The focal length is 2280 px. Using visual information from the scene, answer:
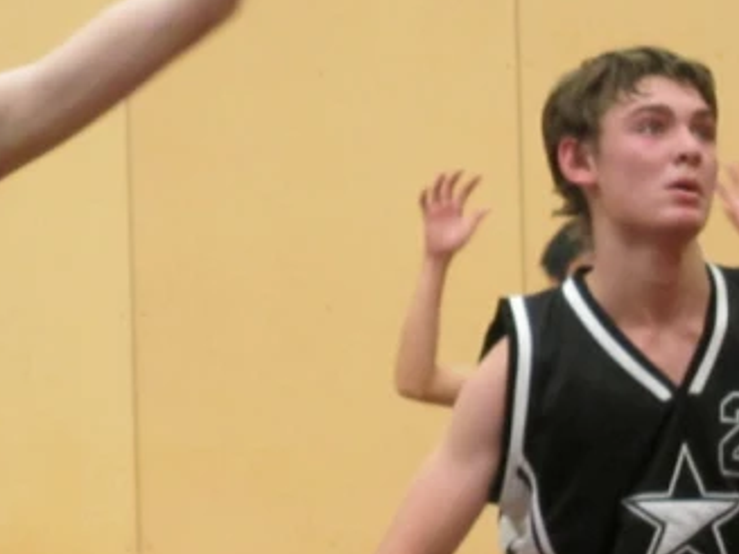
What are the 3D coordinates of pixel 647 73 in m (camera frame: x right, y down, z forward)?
(0.55, -0.40, 4.52)

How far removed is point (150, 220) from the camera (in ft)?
27.4

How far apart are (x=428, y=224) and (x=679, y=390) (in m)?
2.12

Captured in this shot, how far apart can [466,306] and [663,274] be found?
397 cm

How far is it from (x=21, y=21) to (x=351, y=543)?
228 centimetres

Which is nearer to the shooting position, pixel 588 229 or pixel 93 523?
pixel 588 229

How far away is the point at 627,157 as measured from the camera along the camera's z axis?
4385 millimetres

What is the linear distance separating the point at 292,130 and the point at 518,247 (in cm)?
92

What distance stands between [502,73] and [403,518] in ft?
14.4

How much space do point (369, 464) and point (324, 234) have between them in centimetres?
84

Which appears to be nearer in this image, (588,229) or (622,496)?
(622,496)

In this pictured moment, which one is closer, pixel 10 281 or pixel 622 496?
pixel 622 496

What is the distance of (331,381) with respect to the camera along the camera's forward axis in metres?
8.24

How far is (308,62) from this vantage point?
27.2 ft

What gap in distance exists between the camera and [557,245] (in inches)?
252

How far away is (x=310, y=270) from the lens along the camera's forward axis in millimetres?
8256

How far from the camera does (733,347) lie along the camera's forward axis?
4.15 meters

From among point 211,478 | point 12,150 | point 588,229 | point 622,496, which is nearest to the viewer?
point 12,150

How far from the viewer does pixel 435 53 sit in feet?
27.1

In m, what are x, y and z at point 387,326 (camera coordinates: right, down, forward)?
(0.06, 0.18, 8.22)

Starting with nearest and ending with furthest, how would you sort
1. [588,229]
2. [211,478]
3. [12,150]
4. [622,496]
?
[12,150] < [622,496] < [588,229] < [211,478]

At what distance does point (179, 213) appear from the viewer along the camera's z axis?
833 centimetres

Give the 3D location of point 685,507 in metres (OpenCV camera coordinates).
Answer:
(0.55, 0.40, 4.02)
